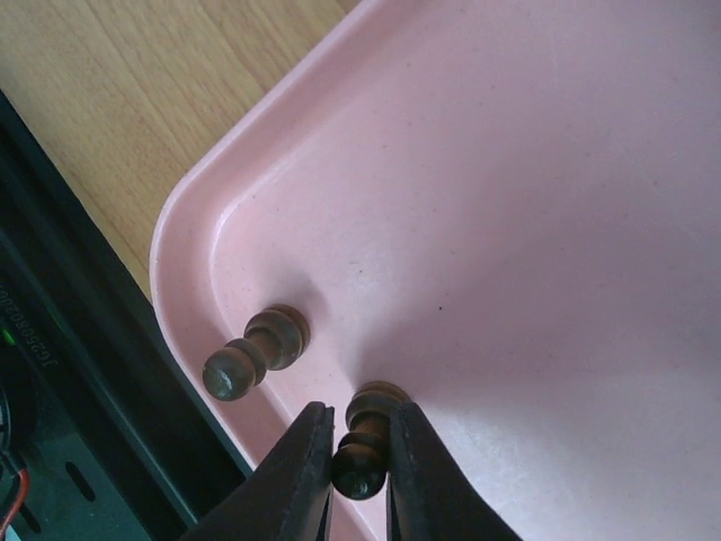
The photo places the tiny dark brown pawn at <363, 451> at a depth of 3 inches.
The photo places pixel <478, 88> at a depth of 3 inches.
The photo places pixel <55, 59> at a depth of 5 inches.
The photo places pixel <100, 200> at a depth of 5 inches.
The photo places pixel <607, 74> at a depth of 3 inches.
